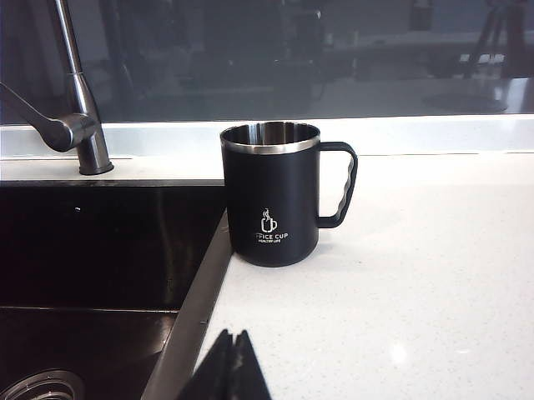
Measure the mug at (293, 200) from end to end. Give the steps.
Actual size ≈ 12.6 cm
Opposite edges: (286, 121), (299, 262)
Apparent size = √((299 - 286)² + (262 - 121)²) = 142 px
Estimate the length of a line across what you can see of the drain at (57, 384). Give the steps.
Actual size ≈ 9.0 cm
Opposite edges: (13, 384), (83, 384)
Apparent size = 83 - 13 = 70 px
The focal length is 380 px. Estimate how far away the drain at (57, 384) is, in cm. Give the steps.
Distance from the camera = focal length · actual size / apparent size = 380 · 9.0 / 70 = 48.9 cm
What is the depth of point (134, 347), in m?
0.514
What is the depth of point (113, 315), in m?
0.574
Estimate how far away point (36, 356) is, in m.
0.508
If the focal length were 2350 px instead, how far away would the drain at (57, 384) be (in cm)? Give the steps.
Distance from the camera = focal length · actual size / apparent size = 2350 · 9.0 / 70 = 302.1 cm
